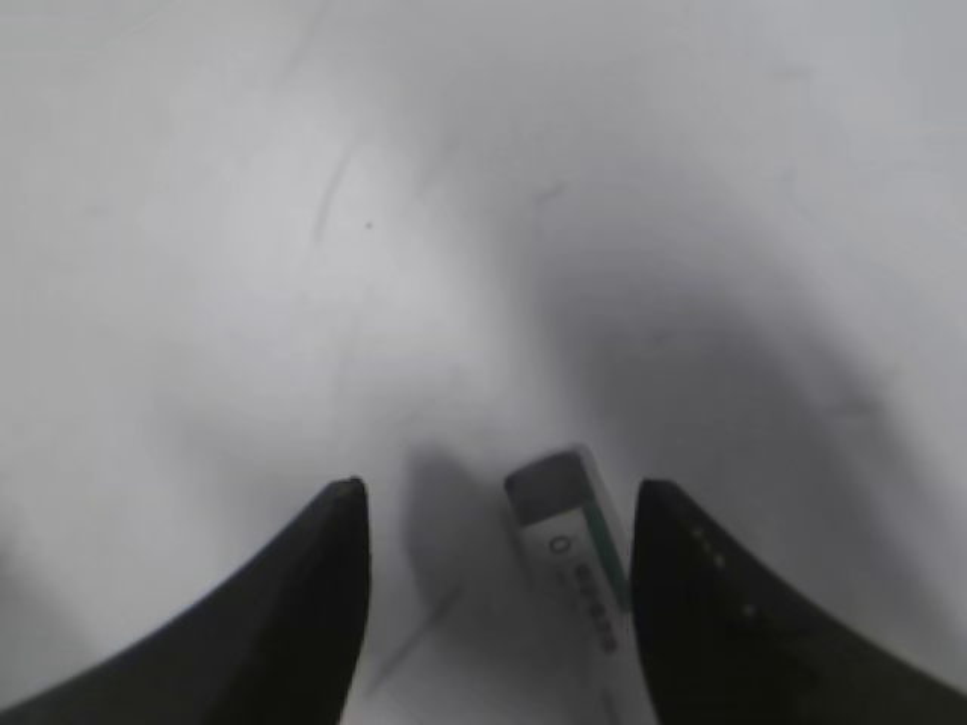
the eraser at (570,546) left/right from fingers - 1.4 centimetres right
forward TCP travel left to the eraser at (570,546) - 1.7 centimetres
